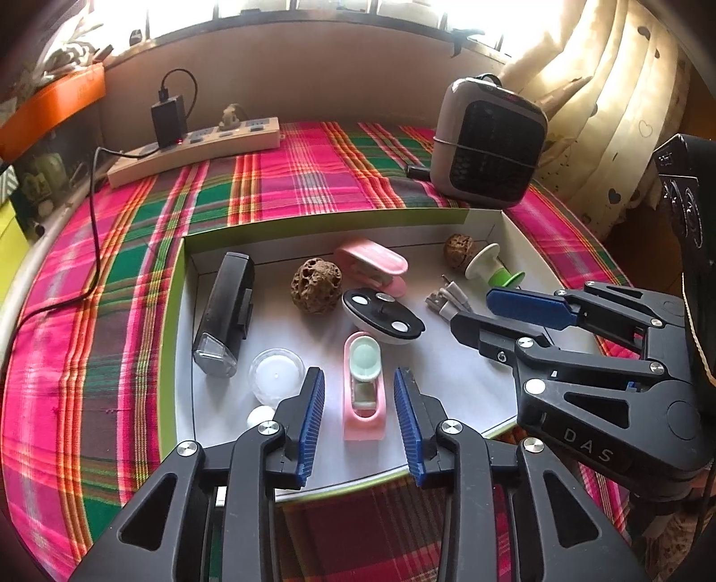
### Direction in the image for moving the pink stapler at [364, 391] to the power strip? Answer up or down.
up

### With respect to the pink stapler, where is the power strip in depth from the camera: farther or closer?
farther

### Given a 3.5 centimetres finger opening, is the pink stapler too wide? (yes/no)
no

